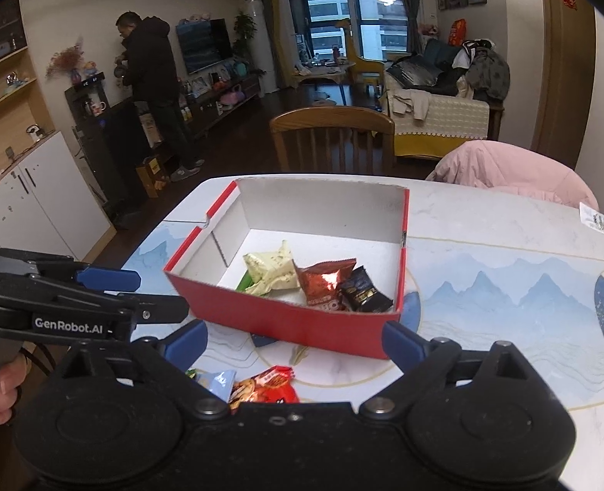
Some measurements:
please estimate depth for point column 523, row 311
[a] 23 centimetres
[b] 32 centimetres
b

From where this photo was taken, how far away is point column 432, row 312?
[a] 35 centimetres
[b] 62 centimetres
a

Depth estimate for point column 313, row 73, please.
[a] 300 centimetres
[b] 181 centimetres
[c] 829 centimetres
[d] 499 centimetres
a

